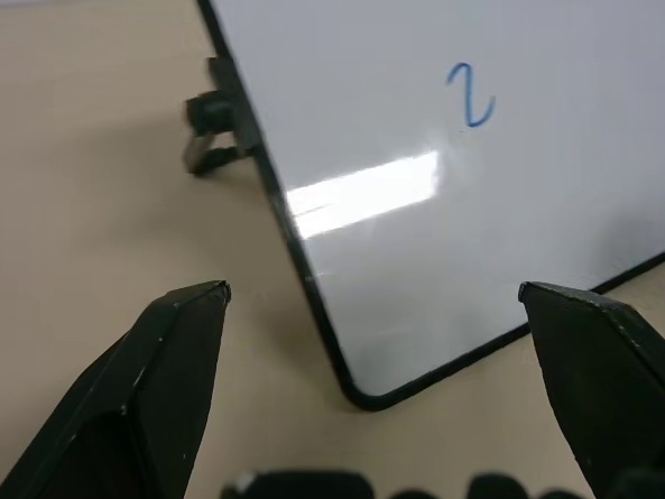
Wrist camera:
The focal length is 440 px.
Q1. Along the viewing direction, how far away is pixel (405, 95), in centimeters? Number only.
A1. 16.9

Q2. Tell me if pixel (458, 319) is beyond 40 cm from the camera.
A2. no

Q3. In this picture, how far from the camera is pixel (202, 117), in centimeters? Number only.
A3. 13.9

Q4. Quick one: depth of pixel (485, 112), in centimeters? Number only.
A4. 18.0

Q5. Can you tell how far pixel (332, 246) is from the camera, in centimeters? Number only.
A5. 15.3

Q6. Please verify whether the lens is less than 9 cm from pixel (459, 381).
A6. no

